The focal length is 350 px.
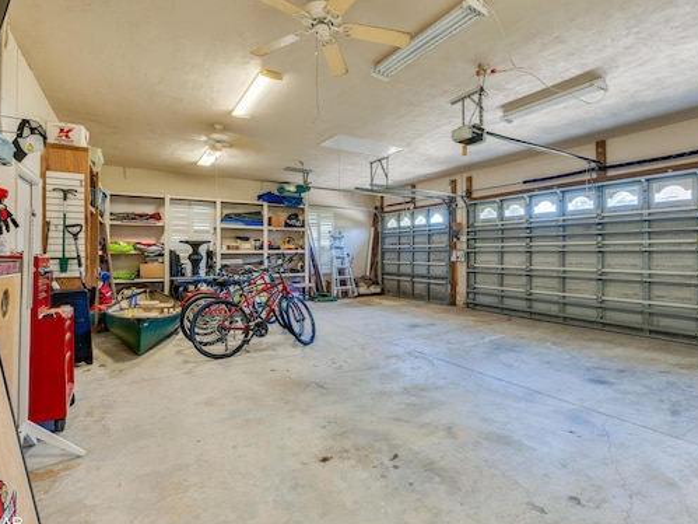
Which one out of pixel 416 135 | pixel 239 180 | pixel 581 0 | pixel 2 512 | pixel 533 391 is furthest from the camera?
pixel 239 180

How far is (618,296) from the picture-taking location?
17.6 feet

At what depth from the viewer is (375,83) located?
12.0 feet

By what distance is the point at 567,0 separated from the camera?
2.45 metres

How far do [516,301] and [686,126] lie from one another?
3652 millimetres

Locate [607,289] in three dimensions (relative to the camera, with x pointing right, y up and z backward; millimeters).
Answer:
(4116, -425, -5500)

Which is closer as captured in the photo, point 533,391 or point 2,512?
point 2,512

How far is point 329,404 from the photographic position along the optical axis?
9.38ft

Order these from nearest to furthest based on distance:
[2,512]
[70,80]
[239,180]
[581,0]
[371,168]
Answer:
[2,512]
[581,0]
[70,80]
[371,168]
[239,180]

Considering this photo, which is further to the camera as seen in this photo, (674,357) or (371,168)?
(371,168)

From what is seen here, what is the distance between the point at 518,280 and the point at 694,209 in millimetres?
2770

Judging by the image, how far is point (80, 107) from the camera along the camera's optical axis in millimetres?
4317

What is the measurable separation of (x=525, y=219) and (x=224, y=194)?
6628mm

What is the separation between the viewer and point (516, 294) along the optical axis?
6.76 metres

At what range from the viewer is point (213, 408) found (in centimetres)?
281

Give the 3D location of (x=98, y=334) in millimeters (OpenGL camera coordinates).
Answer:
(-3586, -1025, -5235)

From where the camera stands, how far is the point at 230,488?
1875 millimetres

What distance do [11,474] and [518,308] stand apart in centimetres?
702

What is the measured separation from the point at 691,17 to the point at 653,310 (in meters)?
3.95

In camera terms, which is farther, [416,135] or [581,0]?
[416,135]

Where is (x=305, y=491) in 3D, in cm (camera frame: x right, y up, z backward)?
(-22, -116, -185)

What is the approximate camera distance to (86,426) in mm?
2530

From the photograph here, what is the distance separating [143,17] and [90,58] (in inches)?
37.7
